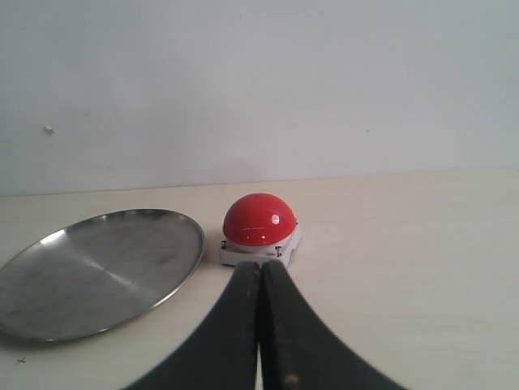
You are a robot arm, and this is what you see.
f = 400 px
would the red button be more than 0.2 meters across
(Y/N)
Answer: N
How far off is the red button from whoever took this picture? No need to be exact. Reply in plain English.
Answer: Its depth is about 0.47 meters.
